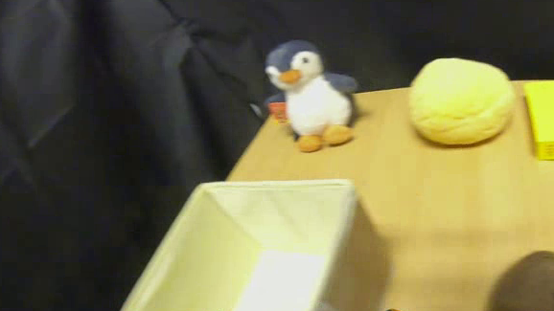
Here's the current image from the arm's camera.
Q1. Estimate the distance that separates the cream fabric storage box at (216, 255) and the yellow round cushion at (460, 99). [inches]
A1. 15.9 in

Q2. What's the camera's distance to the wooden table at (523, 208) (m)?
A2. 0.302 m

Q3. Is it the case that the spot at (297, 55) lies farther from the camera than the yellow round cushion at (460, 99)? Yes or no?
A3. yes

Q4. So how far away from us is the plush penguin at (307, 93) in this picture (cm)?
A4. 56.2 cm

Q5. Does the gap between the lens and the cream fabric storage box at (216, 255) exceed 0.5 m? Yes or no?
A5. no

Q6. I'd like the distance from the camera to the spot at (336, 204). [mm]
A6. 272 mm

